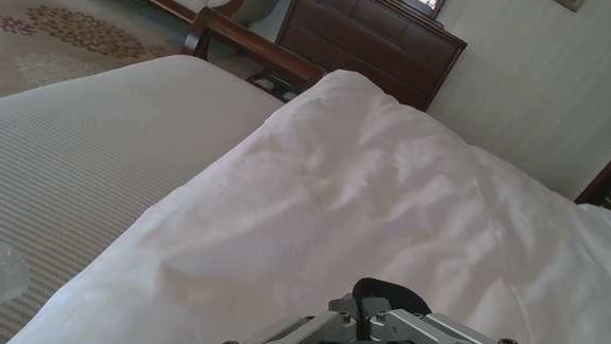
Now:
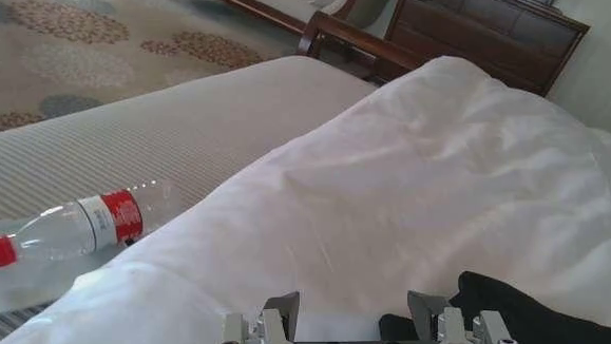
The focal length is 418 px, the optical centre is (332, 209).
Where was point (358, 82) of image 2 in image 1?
[251, 89]
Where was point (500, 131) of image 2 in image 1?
[395, 159]
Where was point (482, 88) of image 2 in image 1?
[377, 107]
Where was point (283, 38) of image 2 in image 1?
[166, 22]
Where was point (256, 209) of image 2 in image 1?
[123, 330]
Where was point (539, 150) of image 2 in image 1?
[431, 180]
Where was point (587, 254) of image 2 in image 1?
[478, 303]
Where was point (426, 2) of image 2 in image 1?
[320, 3]
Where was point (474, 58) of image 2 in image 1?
[366, 63]
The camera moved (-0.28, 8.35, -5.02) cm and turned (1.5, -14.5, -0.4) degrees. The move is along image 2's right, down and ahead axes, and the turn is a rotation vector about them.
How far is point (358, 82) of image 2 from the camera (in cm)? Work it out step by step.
Match in image 1: (251, 89)
Lens distortion: small
Without the rotation = (251, 89) rotated by (-1.5, 14.5, 0.4) degrees = (359, 102)
Disparity in y = 102 - 82 = 20 px
Pixels from centre = 102 - 209 = -107 px
Depth = (focal length * move down - pixels from centre * move ahead) / disparity = (418 * 8.35 - (-107) * (-5.02)) / 20 = (3490.3 - 537.14) / 20 = 2953.16 / 20 = 147.7 cm
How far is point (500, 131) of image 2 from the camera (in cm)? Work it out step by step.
Match in image 1: (395, 159)
Lens distortion: small
Without the rotation = (395, 159) rotated by (-1.5, 14.5, 0.4) degrees = (510, 168)
Disparity in y = 168 - 131 = 37 px
Pixels from centre = 168 - 209 = -41 px
Depth = (focal length * move down - pixels from centre * move ahead) / disparity = (418 * 8.35 - (-41) * (-5.02)) / 37 = (3490.3 - 205.82) / 37 = 3284.48 / 37 = 88.8 cm
